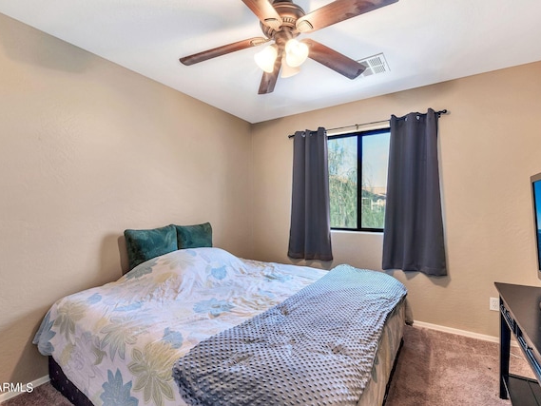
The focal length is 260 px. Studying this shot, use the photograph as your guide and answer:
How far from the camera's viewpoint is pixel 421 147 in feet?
8.59

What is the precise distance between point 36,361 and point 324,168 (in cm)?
302

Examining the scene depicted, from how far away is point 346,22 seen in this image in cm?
173

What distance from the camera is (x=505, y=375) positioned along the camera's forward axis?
5.49 feet

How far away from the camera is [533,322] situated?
49.1 inches

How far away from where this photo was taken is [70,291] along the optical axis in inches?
77.5

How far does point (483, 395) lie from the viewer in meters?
1.69

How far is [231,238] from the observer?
3.46m

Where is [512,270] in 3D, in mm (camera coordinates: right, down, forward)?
(2088, 584, 2293)

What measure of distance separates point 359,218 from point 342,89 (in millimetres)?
1426

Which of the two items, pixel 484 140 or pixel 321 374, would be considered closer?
pixel 321 374

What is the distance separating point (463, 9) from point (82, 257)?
10.2ft

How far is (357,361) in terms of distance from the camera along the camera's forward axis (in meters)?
1.12

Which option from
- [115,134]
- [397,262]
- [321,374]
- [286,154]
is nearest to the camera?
[321,374]

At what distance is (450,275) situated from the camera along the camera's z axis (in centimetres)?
252

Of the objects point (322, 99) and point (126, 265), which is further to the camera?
point (322, 99)

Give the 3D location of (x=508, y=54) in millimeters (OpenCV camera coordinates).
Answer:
(1879, -1173, 2096)

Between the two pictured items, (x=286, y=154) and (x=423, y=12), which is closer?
(x=423, y=12)

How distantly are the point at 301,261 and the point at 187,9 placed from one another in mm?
2778

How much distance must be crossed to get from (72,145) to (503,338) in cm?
325

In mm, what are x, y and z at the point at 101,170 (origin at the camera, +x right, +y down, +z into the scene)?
(-1378, -263, 2139)

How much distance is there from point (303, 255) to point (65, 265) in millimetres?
2369

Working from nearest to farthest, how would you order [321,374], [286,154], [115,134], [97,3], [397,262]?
[321,374], [97,3], [115,134], [397,262], [286,154]
